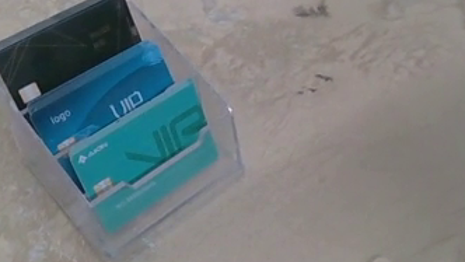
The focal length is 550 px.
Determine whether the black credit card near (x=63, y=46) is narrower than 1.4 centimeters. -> no
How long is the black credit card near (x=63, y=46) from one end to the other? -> ~9 centimeters
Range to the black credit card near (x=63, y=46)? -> ~32 centimeters
